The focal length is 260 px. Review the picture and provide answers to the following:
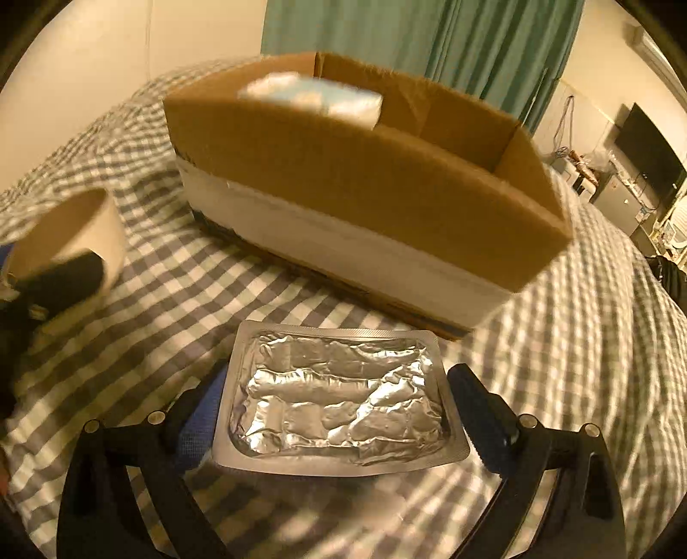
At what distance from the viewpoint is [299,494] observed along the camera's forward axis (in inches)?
3.65

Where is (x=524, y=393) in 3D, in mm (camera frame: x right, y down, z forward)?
(123, 71, 138)

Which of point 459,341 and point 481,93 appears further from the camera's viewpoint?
point 481,93

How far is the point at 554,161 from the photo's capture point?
1.231m

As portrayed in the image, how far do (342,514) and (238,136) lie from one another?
0.587 feet

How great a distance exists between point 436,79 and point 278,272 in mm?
2107

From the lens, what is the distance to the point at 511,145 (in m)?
0.172

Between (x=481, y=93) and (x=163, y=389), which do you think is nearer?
(x=163, y=389)

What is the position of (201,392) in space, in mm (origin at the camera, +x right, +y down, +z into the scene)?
(-51, 37, 81)

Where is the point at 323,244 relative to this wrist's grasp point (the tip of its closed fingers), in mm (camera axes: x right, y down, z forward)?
(-11, -59, 7)

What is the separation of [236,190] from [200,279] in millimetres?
66

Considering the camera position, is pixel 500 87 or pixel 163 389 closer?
pixel 163 389

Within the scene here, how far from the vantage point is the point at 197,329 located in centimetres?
13.4

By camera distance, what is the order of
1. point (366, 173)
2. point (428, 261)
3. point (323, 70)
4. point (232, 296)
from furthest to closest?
point (323, 70)
point (232, 296)
point (428, 261)
point (366, 173)

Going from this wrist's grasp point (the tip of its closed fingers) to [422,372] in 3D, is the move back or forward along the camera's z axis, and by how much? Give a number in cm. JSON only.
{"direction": "back", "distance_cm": 2.1}

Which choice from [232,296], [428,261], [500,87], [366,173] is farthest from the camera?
[500,87]

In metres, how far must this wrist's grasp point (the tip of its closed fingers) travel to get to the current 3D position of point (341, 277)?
0.050

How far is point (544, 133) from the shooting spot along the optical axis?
1208mm

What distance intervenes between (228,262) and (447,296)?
14.0 cm

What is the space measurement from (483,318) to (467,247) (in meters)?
0.053

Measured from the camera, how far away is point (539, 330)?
0.171 meters

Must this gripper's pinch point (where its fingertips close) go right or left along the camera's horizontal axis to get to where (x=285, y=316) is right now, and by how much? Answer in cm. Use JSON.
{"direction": "left", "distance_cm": 3.5}

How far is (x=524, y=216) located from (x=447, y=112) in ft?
0.588

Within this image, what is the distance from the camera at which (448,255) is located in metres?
0.110

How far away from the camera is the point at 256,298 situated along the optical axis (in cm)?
16.0

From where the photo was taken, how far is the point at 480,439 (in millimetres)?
75

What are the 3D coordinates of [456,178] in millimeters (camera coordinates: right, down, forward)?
(40, -39, 82)
